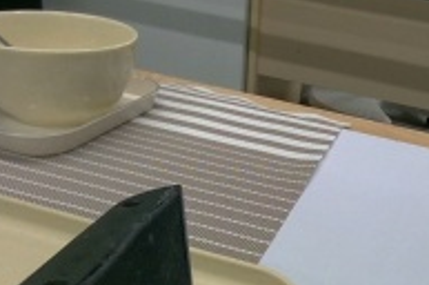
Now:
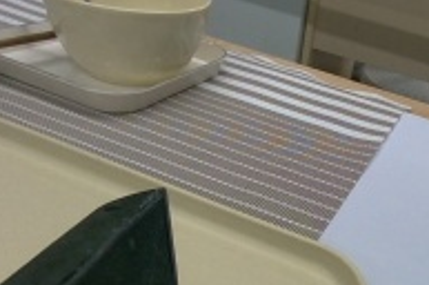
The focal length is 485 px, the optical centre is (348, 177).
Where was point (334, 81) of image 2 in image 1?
[274, 105]
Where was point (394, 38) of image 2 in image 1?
[337, 58]
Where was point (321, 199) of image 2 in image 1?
[260, 222]
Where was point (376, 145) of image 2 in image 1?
[315, 164]
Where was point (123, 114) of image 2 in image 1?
[52, 156]
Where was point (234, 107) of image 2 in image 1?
[170, 140]
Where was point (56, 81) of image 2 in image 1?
out of view
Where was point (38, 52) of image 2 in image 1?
out of view
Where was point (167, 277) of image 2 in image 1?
on the gripper
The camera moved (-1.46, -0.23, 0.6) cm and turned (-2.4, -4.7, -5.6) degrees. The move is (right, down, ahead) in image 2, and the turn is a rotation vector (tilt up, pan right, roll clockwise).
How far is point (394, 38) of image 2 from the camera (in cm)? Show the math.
Same point in image 1: (337, 58)
Lens distortion: small
With the camera's turn undone = (337, 58) rotated by (2.4, 4.7, 5.6) degrees = (390, 37)
Parallax in x = 390 - 394 = -4 px, too small to triangulate
Depth ≈ 146.3 cm
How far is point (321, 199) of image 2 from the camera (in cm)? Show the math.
Same point in image 1: (260, 222)
Lens distortion: small
With the camera's turn undone = (260, 222) rotated by (2.4, 4.7, 5.6) degrees = (298, 194)
Parallax in x = 298 - 321 = -23 px
Pixels from centre = 298 - 348 = -50 px
Depth = (focal length × move right - pixels from centre × move ahead) / parallax = (485 × (-1.46) - (-50) × 0.6) / (-23) = (-708.1 - (-30)) / (-23) = -678.1 / (-23) = 29.5 cm
